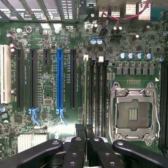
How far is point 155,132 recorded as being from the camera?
224 millimetres

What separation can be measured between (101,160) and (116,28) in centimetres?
18.5

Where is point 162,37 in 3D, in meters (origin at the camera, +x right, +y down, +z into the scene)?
(0.125, -0.074, 0.224)

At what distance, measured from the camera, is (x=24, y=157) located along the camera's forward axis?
79 mm

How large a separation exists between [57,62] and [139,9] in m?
0.135

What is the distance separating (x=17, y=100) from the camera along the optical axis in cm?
20.4

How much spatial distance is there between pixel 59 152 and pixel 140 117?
166 millimetres

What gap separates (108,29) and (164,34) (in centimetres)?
9.0

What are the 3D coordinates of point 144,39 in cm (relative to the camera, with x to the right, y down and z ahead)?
(9.6, -7.0, 22.2)

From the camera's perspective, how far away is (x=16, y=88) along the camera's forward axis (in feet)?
0.675

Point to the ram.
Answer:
[85,87]

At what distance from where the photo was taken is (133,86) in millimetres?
222

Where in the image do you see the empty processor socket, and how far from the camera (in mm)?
[134, 113], 221 mm

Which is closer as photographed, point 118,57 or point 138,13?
point 138,13

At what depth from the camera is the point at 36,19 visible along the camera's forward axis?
202 mm

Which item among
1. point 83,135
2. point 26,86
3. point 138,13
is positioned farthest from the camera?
point 26,86

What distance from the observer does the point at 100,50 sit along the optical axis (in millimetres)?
218

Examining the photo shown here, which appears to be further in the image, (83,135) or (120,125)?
(120,125)
